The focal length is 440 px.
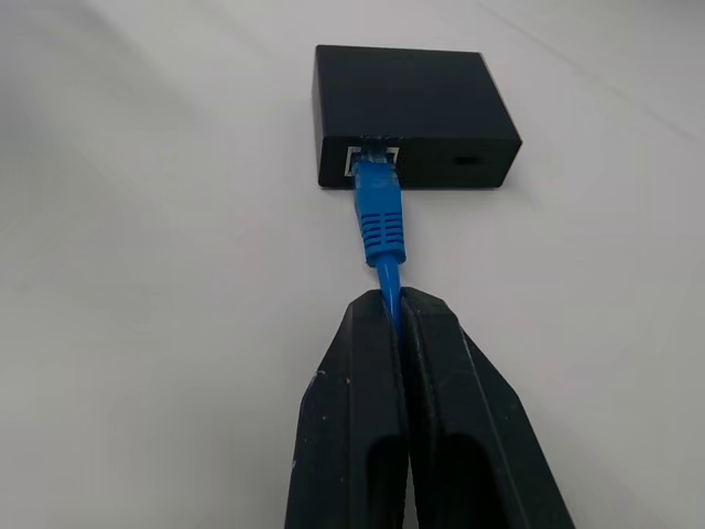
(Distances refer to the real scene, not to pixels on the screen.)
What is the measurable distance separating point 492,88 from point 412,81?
0.027 m

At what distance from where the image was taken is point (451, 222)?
0.427 ft

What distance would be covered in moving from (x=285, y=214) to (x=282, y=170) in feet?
0.060

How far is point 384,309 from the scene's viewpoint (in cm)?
8.1

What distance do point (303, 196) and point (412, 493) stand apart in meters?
0.086

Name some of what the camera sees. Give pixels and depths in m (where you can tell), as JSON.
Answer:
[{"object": "small black box", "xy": [412, 104], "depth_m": 0.131}, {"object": "blue Ethernet cable", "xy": [381, 220]}]

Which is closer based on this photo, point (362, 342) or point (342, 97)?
point (362, 342)

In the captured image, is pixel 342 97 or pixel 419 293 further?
pixel 342 97

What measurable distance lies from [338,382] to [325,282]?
51 millimetres

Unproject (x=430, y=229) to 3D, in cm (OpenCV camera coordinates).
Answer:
(2.5, -1.0, 12.7)

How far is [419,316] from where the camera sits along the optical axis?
7.6cm

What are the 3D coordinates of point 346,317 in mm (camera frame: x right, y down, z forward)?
(0, 10, 81)

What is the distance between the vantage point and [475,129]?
12.8 cm

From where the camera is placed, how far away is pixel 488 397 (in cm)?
6.4

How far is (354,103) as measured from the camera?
127mm

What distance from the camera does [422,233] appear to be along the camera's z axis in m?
0.126

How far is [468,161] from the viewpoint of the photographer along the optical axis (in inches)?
5.17
